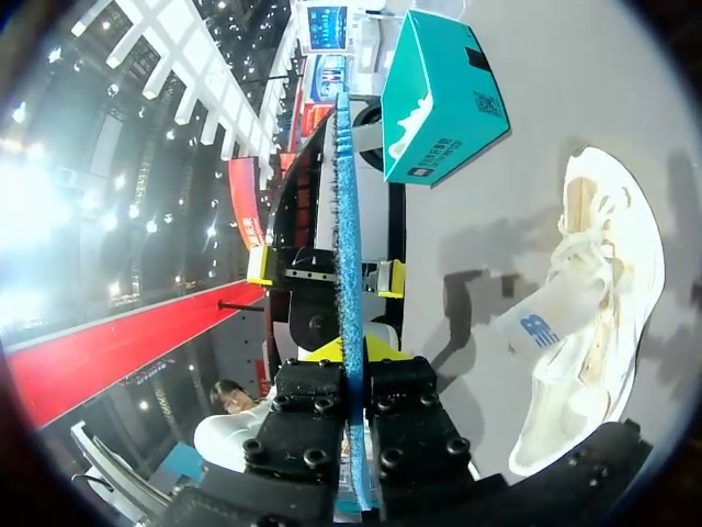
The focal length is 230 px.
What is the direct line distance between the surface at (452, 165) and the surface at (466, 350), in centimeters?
39.5 cm.

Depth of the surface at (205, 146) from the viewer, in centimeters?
478.6 cm.

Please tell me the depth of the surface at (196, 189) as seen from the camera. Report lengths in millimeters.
4765 mm.

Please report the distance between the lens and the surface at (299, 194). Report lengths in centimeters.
257.6 cm.

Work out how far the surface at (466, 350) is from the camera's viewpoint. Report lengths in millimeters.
410 mm.

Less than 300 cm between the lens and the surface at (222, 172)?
No.

